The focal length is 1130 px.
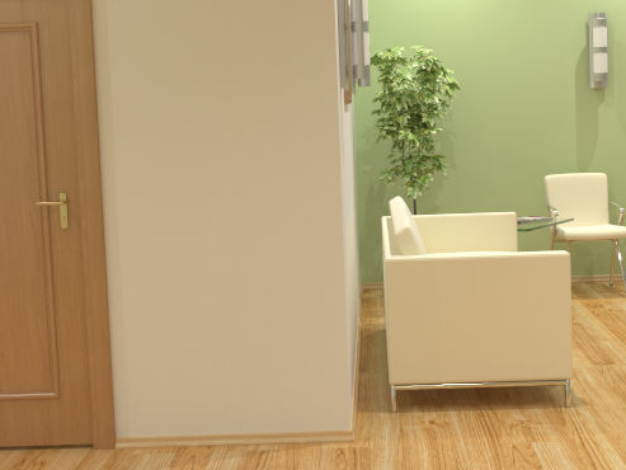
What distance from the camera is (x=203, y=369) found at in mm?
4970

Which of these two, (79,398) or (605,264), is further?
(605,264)

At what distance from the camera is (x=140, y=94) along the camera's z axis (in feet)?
15.9

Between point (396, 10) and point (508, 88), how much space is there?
1.07 m

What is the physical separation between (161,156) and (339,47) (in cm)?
100

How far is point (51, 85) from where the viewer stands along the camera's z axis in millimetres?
4870

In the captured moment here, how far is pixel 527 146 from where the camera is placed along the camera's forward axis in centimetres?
884

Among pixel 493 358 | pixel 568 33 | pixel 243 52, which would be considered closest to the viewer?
pixel 243 52

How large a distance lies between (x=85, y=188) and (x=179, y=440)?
46.3 inches

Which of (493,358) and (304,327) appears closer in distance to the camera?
(304,327)

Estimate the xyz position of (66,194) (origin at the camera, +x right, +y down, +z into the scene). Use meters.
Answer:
(-1.07, -0.17, 4.92)

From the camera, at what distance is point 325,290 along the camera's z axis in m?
4.90

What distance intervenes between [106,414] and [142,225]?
2.79 feet

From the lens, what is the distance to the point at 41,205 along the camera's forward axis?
4.93 metres

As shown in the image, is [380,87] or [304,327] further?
[380,87]

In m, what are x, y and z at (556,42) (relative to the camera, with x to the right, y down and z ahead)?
(1.91, -1.51, 8.74)

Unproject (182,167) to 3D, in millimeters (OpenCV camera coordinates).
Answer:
(-563, -294, 4873)

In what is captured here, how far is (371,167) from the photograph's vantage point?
8925mm

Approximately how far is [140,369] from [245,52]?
145cm

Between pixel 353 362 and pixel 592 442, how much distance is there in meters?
1.56

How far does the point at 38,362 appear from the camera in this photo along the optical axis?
16.5 ft

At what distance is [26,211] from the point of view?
494cm

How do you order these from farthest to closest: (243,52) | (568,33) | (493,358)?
1. (568,33)
2. (493,358)
3. (243,52)
